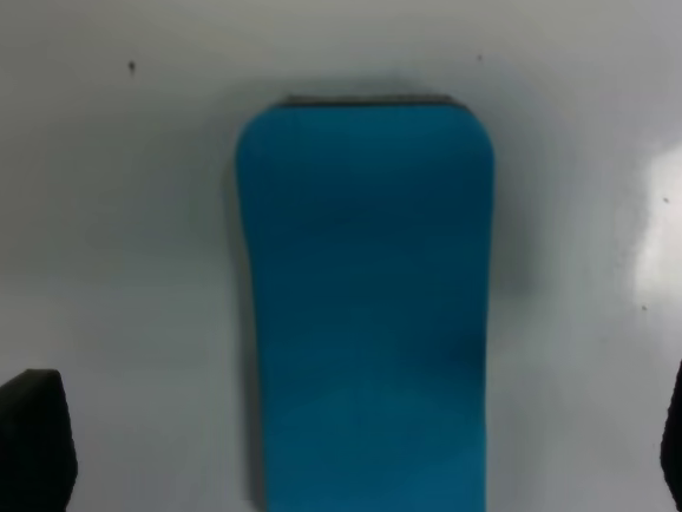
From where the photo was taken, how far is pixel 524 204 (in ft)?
0.57

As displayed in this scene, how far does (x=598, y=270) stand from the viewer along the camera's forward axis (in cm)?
17.7

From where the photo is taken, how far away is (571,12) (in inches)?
6.34

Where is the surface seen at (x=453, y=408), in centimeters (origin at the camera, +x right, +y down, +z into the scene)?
(2.7, 3.6, 17.0)

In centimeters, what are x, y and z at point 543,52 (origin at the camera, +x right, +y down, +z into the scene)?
(4.6, -4.6, 16.4)

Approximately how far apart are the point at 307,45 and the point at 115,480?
0.12 m

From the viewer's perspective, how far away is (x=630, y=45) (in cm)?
16.2

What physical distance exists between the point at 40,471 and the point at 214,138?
0.09 m

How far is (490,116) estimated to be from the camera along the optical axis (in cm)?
17.0

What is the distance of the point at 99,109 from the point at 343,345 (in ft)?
0.26

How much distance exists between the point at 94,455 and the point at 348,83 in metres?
0.12

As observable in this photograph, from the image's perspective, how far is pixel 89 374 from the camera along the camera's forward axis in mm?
188

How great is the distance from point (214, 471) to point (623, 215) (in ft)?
0.41

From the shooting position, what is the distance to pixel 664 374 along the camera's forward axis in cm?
18.5

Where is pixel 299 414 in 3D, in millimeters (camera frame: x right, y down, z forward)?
(-10, 38, 172)

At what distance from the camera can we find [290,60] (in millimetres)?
165

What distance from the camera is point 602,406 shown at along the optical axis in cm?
18.9
